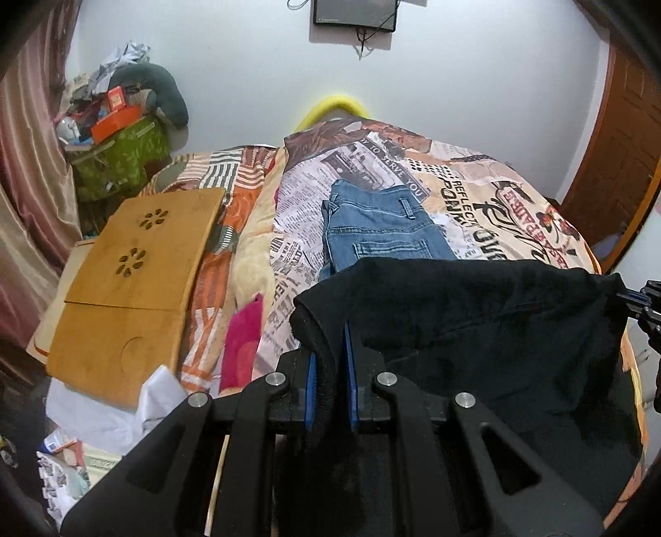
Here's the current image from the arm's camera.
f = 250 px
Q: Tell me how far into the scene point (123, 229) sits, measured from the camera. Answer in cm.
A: 44.7
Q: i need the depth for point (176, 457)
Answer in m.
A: 0.041
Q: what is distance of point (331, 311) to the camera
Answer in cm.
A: 11.5
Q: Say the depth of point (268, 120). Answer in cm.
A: 121.1
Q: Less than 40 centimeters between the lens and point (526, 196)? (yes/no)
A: no
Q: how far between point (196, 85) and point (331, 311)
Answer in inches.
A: 59.1
